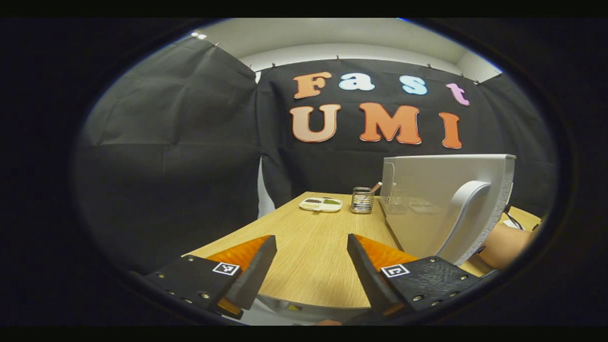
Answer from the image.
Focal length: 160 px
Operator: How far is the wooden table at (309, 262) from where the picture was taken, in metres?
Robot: The camera is 0.263 m from the wooden table at (309, 262).
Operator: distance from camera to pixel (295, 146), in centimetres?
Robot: Around 104.4 cm.
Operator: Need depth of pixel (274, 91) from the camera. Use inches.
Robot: The depth is 43.8 in.
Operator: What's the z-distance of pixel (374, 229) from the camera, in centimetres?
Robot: That's 40.5 cm.
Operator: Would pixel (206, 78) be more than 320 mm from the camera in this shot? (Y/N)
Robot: Y.
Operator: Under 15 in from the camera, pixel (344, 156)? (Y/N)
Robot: N.
